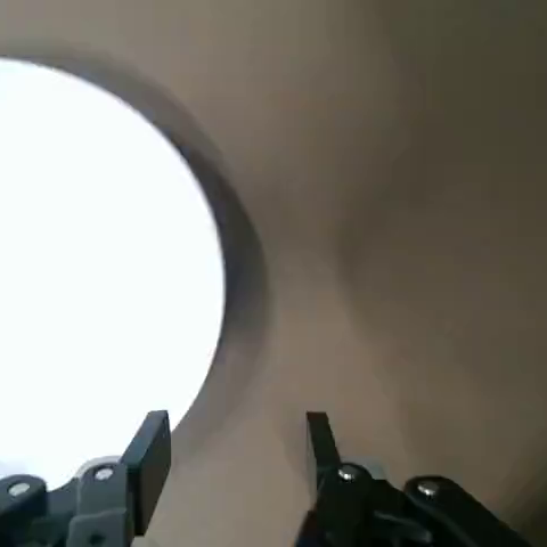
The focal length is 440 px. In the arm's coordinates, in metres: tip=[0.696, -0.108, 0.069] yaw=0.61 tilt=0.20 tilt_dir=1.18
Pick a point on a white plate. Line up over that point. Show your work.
White plate: pixel (57, 274)
Spot straight below the gripper: (226, 389)
Offset right in the picture ≈ -0.075 m
Offset up in the picture ≈ 0.056 m
Picture right, in the arm's axes = (cos(yaw), sin(yaw)) = (cos(0.61), sin(0.61)) = (0.820, 0.573)
Picture up, in the arm's axes = (-sin(yaw), cos(yaw)) = (-0.573, 0.820)
Move = offset right × picture right + offset up × picture up = -0.075 × (0.820, 0.573) + 0.056 × (-0.573, 0.820) = (-0.094, 0.003) m
New position = tip + move = (0.696, -0.108) + (-0.094, 0.003) = (0.602, -0.105) m
Length of the move = √((-0.094)² + 0.003²) = 0.094 m
Lined up before the move (within 0.02 m)? 0.094 ≥ 0.02, so no
